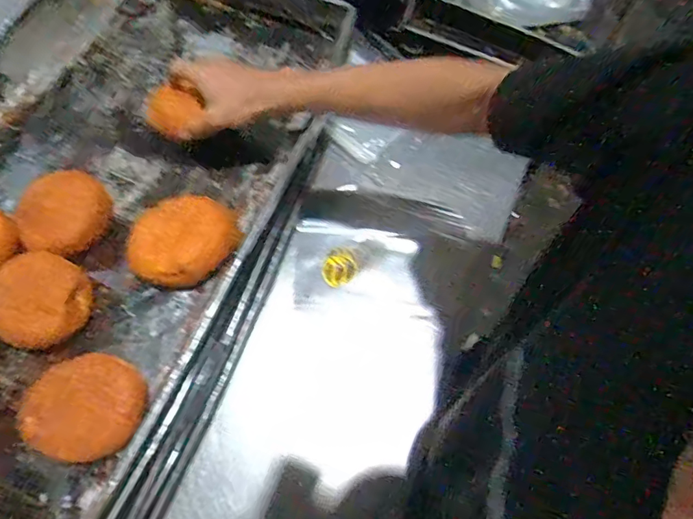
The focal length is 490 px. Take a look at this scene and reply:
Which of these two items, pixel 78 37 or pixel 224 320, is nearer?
pixel 224 320

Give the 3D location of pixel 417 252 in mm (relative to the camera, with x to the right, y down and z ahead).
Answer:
(100, -11, 691)

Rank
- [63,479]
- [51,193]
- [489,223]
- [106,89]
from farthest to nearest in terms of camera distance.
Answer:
[489,223] → [106,89] → [51,193] → [63,479]

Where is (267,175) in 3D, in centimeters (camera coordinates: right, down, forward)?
(-9.2, -9.7, 56.3)

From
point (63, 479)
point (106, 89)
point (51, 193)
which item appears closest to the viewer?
point (63, 479)

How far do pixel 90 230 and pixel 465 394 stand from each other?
45.9 cm

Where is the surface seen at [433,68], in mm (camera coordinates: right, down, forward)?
(78, -171, 436)

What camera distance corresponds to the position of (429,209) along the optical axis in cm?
72.5

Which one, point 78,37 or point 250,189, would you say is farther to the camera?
point 78,37

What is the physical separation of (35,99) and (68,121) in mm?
56

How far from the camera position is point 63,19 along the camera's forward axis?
619 mm

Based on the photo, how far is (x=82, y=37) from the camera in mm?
623

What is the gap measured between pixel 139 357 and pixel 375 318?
0.317 meters

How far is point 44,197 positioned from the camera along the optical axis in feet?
1.667

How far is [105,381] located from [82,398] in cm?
2.3

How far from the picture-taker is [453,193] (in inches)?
28.74

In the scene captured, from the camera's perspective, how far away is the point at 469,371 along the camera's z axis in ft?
1.979

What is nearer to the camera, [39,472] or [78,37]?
[39,472]

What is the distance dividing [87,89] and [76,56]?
2.07 inches

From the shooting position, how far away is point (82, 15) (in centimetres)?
63.0

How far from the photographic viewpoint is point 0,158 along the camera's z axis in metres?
0.566

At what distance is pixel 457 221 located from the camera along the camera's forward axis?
2.350 ft

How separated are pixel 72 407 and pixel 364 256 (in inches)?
15.62
